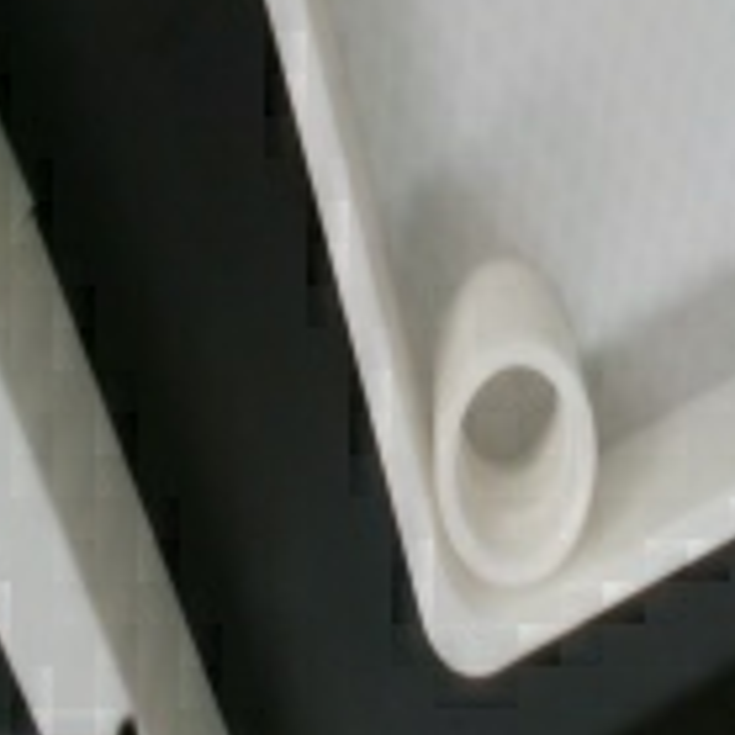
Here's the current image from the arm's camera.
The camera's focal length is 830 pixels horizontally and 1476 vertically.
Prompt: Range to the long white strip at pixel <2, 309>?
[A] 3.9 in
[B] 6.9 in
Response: [B] 6.9 in

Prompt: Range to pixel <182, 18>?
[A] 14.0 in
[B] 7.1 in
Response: [B] 7.1 in

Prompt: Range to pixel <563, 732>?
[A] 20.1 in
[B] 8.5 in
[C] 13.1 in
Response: [B] 8.5 in

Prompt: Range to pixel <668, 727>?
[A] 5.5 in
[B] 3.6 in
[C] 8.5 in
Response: [C] 8.5 in

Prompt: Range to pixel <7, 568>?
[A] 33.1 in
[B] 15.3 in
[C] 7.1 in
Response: [C] 7.1 in

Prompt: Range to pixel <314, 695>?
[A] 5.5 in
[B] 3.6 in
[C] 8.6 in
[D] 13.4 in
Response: [C] 8.6 in

